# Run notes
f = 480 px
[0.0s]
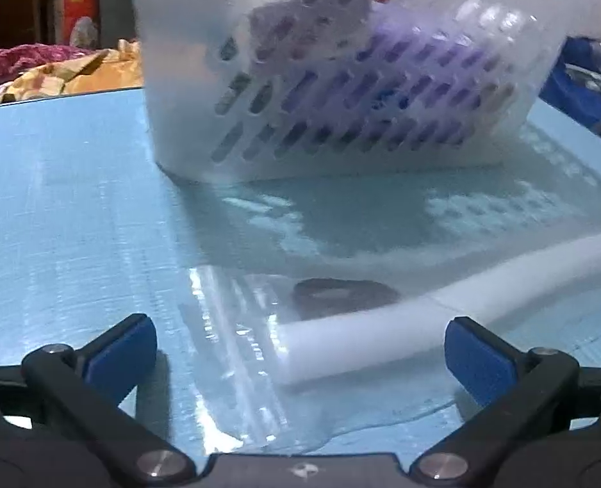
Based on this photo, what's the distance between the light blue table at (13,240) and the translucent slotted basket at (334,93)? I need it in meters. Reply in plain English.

Somewhere around 0.17 meters.

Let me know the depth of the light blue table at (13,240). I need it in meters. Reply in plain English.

Close to 0.19 meters.

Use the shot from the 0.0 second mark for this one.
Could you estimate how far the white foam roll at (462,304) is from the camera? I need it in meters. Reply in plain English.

The depth is 0.19 meters.

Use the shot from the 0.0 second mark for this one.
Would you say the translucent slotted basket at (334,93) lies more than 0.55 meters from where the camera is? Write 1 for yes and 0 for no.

0

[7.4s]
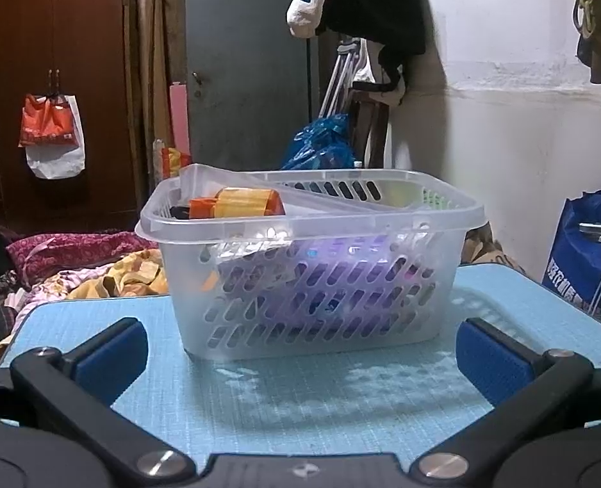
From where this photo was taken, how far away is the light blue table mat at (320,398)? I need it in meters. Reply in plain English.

That's 0.35 meters.

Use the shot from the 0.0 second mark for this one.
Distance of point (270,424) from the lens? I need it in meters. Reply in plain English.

0.14 meters or so.

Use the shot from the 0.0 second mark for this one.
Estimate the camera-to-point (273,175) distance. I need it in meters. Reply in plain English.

I'd say 0.25 meters.

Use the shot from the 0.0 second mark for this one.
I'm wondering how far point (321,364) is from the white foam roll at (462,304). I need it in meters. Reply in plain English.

Somewhere around 0.07 meters.

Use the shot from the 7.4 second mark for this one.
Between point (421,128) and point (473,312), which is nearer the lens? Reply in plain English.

That's point (473,312).

